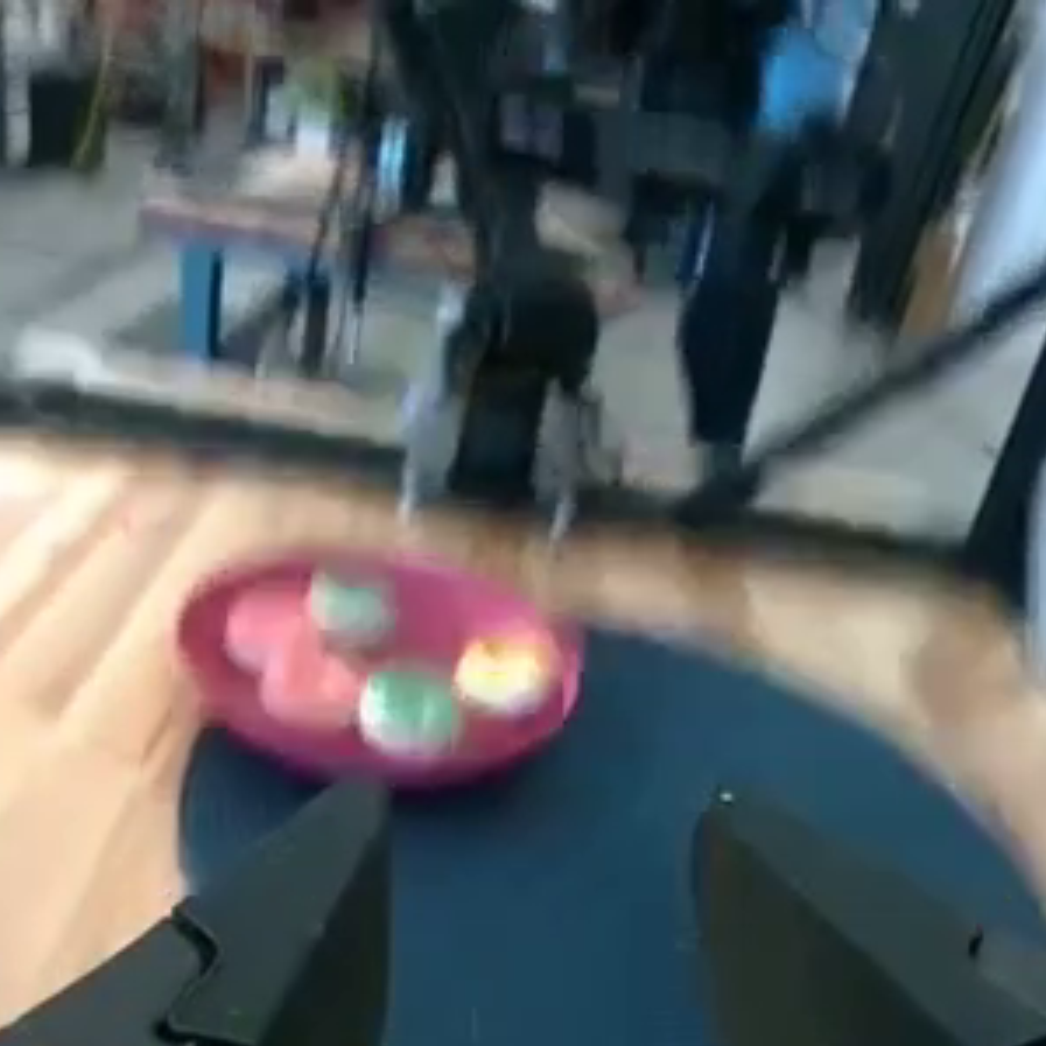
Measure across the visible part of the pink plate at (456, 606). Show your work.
Physical span: about 19.8 cm
Opposite edges: (180, 643), (576, 692)
Span in pixels = sqrt((576 - 180)^2 + (692 - 643)^2) = 399 px
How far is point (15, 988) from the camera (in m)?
0.389
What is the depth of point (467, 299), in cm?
78.6
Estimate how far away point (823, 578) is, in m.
0.823
